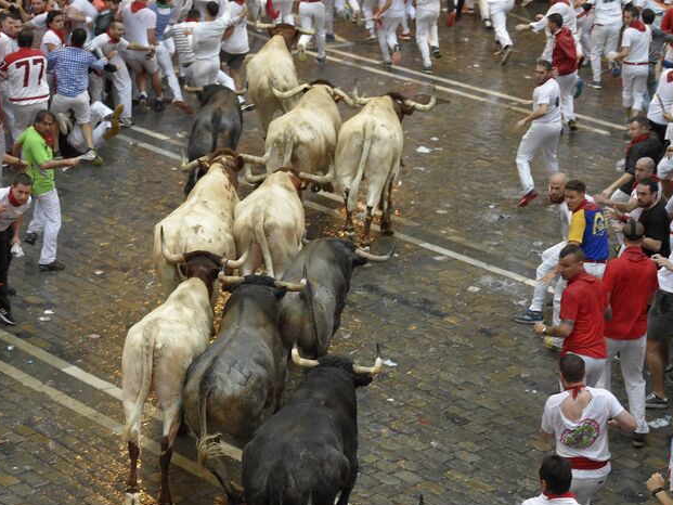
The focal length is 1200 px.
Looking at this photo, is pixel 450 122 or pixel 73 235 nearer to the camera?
pixel 73 235

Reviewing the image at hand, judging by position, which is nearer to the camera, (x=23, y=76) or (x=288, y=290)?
(x=288, y=290)

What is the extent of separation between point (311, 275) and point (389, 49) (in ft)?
42.1

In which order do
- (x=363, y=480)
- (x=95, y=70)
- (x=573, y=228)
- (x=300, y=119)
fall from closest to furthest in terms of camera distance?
(x=363, y=480), (x=573, y=228), (x=300, y=119), (x=95, y=70)

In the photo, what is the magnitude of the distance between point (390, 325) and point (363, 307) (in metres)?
0.56

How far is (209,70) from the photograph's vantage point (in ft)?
66.3

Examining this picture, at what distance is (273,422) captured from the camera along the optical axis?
9.86 meters

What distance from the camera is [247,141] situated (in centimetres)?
1990

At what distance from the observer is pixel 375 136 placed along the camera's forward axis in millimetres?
15980

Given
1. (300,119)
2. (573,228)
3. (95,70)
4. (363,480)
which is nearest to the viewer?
(363,480)

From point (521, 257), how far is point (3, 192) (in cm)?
692

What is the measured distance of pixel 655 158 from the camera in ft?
54.3

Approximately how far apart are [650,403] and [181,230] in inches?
213

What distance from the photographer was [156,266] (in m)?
13.0

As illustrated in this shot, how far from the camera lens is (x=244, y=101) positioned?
2163 cm

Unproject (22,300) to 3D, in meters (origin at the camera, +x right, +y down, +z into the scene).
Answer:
(-3.83, 0.59, 14.63)

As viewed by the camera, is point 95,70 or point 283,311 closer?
point 283,311

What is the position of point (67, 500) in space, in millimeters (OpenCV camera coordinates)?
(-2416, 2227, 10779)

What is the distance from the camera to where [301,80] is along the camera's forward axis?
22.9 meters

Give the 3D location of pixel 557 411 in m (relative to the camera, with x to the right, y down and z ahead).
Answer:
(1.85, 1.33, 10.08)

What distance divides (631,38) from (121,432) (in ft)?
44.8

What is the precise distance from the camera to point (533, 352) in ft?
45.9

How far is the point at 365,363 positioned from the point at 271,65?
6702mm
